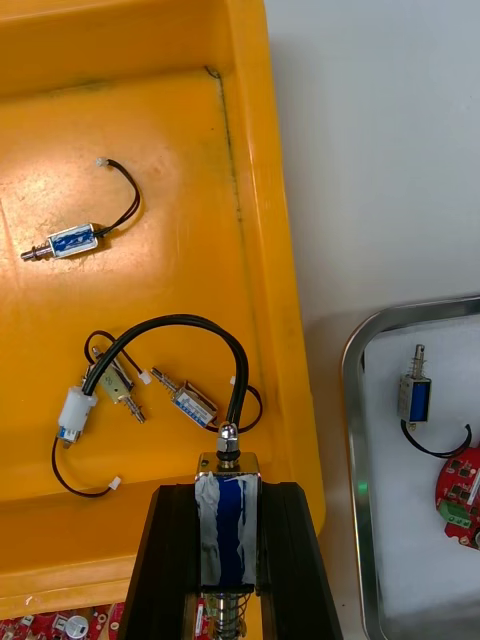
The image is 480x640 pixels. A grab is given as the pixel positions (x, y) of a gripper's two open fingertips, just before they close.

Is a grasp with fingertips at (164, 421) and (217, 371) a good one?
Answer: Yes

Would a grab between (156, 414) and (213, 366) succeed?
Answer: Yes

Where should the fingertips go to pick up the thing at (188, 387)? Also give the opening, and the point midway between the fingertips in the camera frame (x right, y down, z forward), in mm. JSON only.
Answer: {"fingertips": [[165, 409], [200, 371]], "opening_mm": 36, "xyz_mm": [-32, 55, 269]}

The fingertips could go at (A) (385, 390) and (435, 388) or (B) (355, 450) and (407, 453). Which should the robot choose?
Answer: A

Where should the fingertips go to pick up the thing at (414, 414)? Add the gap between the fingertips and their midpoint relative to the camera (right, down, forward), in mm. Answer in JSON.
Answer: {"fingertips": [[385, 377], [439, 381]], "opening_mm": 38, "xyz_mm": [125, 48, 269]}

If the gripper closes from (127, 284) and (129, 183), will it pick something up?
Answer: No

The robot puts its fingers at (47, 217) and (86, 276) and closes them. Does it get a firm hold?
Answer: Yes

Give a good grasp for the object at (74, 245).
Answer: [[83, 202], [101, 272]]

